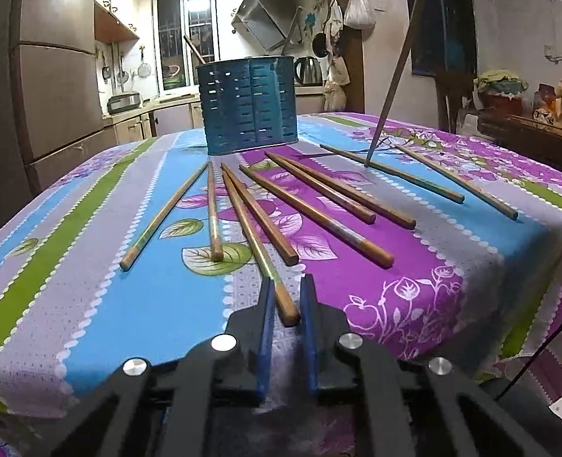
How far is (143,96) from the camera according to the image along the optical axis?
287.7 cm

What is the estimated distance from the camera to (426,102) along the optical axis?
1.543m

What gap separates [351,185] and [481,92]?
209.9cm

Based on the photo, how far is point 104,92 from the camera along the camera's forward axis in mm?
2390

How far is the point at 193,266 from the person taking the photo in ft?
0.539

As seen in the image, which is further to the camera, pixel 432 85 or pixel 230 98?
pixel 432 85

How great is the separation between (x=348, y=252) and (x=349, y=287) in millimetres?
32

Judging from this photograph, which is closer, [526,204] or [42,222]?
[526,204]

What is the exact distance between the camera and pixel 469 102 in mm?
1554

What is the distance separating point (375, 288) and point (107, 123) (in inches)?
67.51

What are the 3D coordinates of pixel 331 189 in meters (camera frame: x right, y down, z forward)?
(0.043, -0.033, 0.240)

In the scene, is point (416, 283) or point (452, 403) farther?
point (416, 283)

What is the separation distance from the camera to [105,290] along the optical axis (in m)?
0.146

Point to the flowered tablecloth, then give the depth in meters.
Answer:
[98, 284], 0.152 meters

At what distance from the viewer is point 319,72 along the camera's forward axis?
5.454 ft

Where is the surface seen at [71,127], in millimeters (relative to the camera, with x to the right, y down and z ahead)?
(-725, -339, 755)

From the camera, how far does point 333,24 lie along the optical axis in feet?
4.201

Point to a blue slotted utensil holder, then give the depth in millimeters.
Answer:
(248, 104), 395 millimeters

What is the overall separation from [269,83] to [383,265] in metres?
0.346
